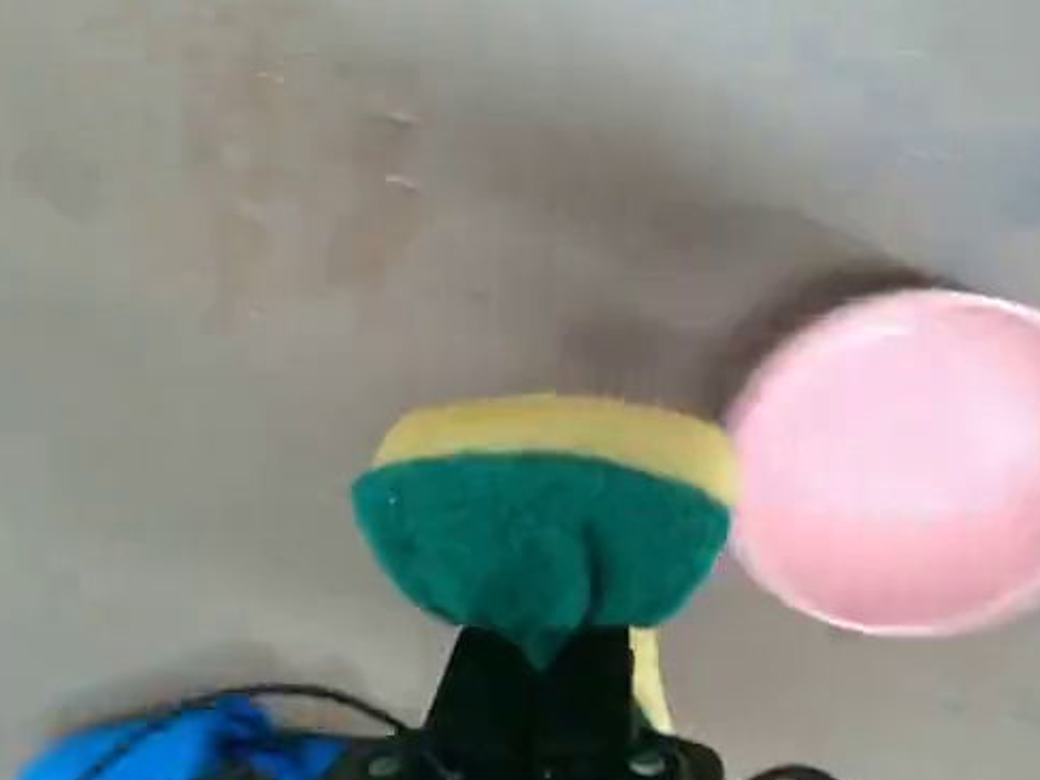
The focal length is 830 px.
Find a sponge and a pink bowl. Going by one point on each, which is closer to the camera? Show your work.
Sponge: at (542, 525), depth ≈ 13.6 cm
Pink bowl: at (932, 455), depth ≈ 32.6 cm
Comparison: 13.6 < 32.6
Closer to the camera: sponge
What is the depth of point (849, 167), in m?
0.295
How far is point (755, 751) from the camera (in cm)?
41.9
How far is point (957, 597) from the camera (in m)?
0.327
